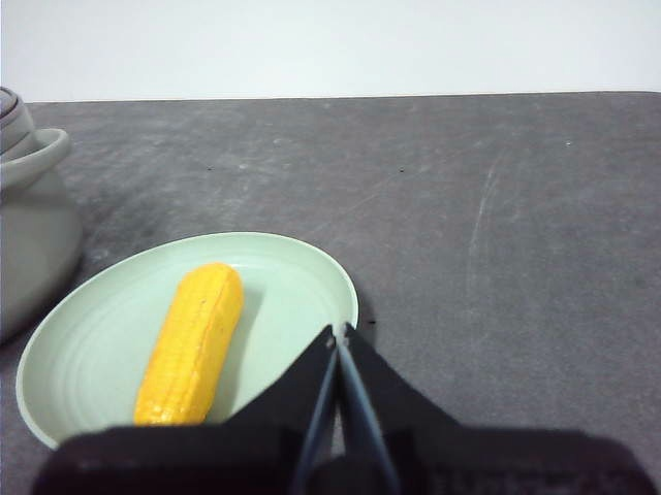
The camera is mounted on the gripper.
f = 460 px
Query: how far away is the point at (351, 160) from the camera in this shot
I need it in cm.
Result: 54.4 centimetres
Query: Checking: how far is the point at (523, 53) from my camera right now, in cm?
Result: 68.4 centimetres
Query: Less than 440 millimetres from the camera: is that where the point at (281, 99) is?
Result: no
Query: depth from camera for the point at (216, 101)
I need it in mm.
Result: 793 millimetres
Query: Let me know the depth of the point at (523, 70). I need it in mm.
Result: 697 millimetres
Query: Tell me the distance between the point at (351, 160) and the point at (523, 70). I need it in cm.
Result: 34.1 centimetres
